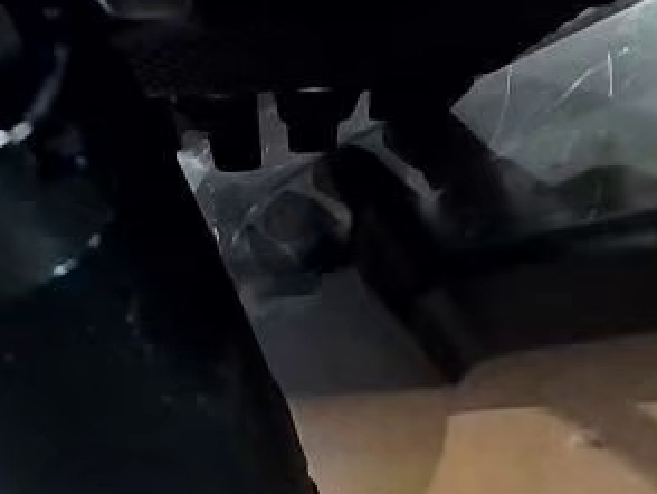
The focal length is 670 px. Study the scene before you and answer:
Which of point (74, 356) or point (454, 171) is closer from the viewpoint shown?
point (74, 356)

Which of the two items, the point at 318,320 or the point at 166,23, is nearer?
the point at 166,23

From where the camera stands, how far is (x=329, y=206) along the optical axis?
0.429ft

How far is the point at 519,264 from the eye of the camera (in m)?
0.11

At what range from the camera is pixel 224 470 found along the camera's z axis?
5.9 centimetres

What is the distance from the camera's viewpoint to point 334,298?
12.7 centimetres

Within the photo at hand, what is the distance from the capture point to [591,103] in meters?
0.12

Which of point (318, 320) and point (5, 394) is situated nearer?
point (5, 394)

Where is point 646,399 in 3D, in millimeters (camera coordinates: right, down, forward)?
(45, 22, 101)

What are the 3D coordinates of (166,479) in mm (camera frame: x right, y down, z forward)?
(-14, 21, 57)

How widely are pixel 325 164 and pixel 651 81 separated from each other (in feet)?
0.18

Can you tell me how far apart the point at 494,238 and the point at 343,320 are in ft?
0.10

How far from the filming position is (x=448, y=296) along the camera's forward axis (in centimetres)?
11.6

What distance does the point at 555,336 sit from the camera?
11.3 cm

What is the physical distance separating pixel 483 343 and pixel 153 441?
0.248 ft

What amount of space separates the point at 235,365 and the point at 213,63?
0.093 ft

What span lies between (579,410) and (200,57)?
0.255ft

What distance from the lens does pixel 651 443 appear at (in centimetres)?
9.7

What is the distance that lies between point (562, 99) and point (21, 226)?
0.10 meters

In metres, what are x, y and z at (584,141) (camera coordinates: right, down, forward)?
(0.041, -0.017, 0.118)

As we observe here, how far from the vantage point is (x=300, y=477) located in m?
0.07
